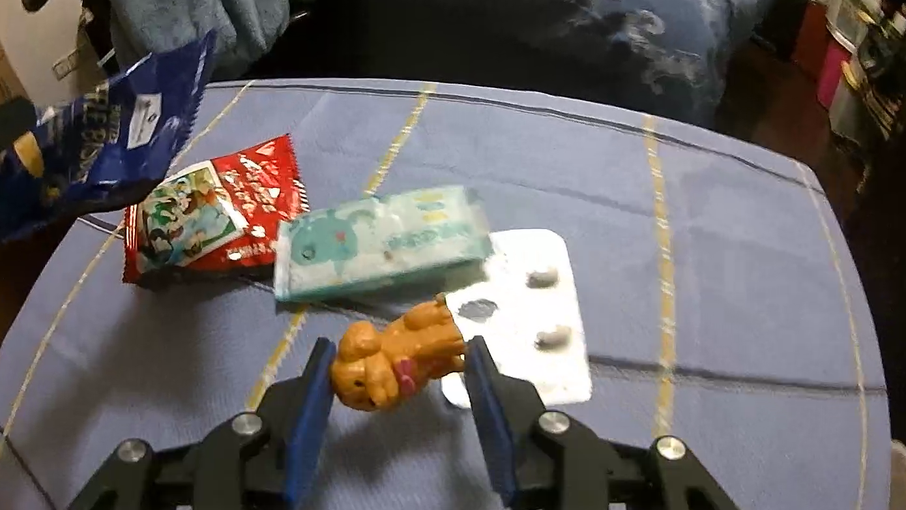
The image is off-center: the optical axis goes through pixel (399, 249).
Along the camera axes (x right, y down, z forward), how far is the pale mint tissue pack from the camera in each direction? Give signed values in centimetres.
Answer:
(-0.9, -0.1, 16.6)
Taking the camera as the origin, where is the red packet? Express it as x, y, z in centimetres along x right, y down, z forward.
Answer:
(-9.2, -1.4, 17.8)
